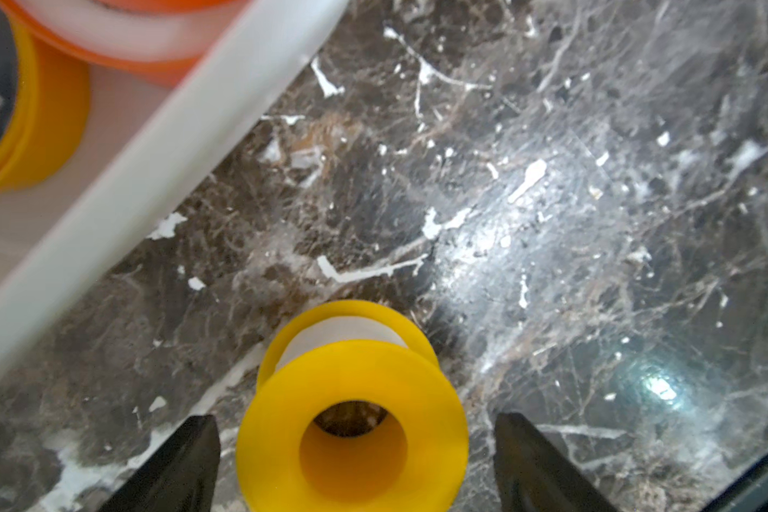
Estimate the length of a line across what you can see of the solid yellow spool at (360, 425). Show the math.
Physical size ≈ 5.5 cm
Edge pixels: (241, 425), (466, 425)
Size in pixels = 466 − 241 = 225 px
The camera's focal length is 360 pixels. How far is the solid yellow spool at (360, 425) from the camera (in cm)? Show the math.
Depth = focal length × physical size / size in pixels = 360 × 5.5 / 225 = 8.8 cm
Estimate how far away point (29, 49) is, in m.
0.076
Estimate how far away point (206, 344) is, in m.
0.110
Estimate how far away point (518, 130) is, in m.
0.104
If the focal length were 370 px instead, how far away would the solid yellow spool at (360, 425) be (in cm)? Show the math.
Depth = focal length × physical size / size in pixels = 370 × 5.5 / 225 = 9.0 cm
